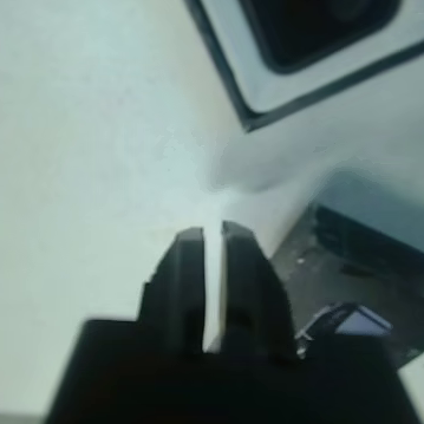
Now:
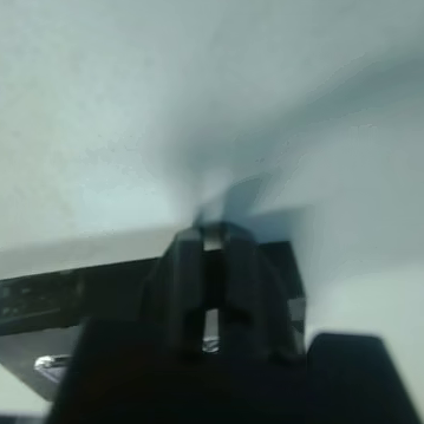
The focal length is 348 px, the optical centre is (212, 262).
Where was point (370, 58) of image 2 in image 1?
out of view
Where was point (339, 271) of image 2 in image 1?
out of view
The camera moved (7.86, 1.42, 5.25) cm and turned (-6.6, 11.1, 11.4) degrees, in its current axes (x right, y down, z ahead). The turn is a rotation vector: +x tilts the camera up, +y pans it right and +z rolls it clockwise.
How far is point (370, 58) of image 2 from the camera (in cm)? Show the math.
Match in image 1: out of view, so can't triangulate
Depth by eye ≈ 8.4 cm
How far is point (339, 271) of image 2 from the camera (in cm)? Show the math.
Match in image 1: out of view, so can't triangulate
Depth by eye ≈ 14.0 cm
